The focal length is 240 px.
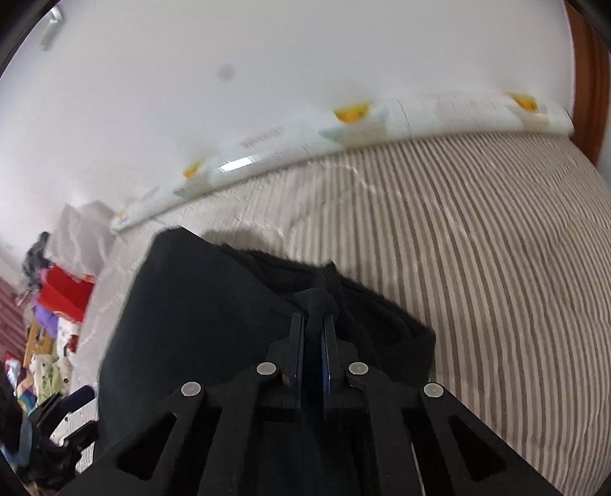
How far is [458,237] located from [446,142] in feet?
0.457

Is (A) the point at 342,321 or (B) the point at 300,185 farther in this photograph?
(B) the point at 300,185

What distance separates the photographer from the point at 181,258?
192 millimetres

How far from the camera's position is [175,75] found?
24.4 centimetres

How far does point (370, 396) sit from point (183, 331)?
14.5cm

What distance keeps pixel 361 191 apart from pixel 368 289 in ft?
0.353

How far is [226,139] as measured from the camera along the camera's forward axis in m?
0.328

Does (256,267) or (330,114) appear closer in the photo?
(256,267)

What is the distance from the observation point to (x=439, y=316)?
0.137 meters

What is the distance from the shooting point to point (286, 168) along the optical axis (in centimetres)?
29.9

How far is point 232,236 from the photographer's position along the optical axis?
0.260 metres

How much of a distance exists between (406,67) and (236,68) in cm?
21.4

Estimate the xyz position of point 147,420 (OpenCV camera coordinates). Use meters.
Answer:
(-0.048, 0.050, 0.047)

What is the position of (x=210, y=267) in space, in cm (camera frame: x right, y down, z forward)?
(-7.4, 1.4, 18.0)

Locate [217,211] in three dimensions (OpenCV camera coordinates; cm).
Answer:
(-11.6, -5.0, 30.7)

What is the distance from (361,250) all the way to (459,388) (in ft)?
0.415

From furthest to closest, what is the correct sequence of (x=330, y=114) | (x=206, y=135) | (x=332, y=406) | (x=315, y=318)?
(x=206, y=135)
(x=330, y=114)
(x=315, y=318)
(x=332, y=406)

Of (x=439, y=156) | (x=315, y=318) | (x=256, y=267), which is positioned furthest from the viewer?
(x=439, y=156)

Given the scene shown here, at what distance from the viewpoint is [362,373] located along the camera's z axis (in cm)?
7.4

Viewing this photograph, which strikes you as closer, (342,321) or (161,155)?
(342,321)

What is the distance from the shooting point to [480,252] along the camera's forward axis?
0.488ft

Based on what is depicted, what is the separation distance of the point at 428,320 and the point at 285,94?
0.991 feet

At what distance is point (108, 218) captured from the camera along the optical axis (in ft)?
1.547
